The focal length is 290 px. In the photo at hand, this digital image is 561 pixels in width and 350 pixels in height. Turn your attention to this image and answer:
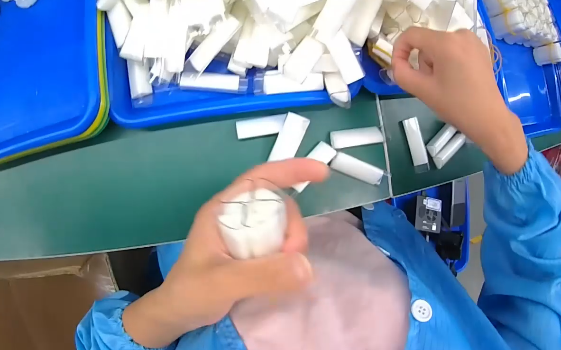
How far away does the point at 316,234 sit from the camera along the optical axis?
339mm

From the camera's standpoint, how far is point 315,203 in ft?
1.010

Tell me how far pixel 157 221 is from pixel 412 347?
0.258m

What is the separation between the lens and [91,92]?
20.0cm

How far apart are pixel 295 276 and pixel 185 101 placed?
193 millimetres

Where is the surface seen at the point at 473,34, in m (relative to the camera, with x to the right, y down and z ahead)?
(0.152, -0.107, 0.170)

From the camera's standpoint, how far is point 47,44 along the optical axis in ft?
0.657

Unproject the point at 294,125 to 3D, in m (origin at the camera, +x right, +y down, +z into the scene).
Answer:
(0.013, -0.044, 0.262)

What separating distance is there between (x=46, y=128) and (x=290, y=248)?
24.2cm

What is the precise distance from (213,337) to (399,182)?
25.5 centimetres

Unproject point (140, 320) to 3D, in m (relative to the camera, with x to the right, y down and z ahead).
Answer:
(-0.113, 0.121, 0.197)

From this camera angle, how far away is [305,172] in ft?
0.567

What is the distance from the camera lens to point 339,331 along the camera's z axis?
0.192 metres

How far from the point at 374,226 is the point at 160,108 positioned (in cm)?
31.0

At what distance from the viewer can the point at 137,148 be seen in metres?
0.263

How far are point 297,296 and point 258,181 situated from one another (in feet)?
0.376

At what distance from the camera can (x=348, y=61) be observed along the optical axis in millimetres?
233

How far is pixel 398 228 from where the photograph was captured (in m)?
0.423
